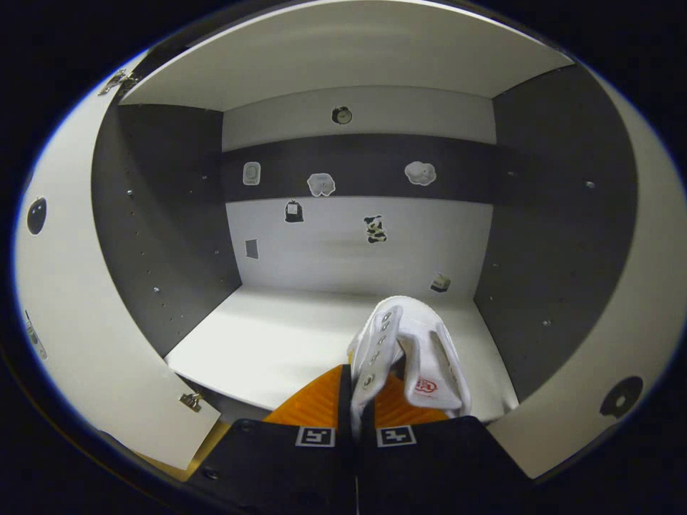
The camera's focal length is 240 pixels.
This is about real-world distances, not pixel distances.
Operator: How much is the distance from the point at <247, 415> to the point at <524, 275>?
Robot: 0.550 meters
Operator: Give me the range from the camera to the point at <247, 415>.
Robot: 0.327 meters
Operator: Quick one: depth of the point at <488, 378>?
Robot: 0.215 meters
